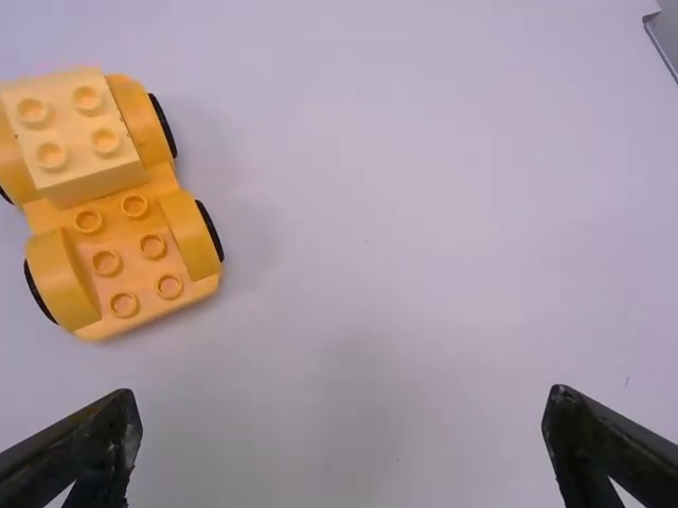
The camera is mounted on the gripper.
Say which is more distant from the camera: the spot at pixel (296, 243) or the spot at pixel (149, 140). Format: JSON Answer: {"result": "spot at pixel (296, 243)"}
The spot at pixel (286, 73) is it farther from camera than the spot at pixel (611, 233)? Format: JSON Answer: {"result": false}
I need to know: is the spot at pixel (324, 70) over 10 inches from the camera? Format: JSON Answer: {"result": false}
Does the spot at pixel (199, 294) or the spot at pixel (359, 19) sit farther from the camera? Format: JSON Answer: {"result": "spot at pixel (359, 19)"}
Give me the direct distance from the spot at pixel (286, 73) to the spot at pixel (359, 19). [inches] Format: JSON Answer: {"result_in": 2}
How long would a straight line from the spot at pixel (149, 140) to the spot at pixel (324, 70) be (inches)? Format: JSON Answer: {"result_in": 4}
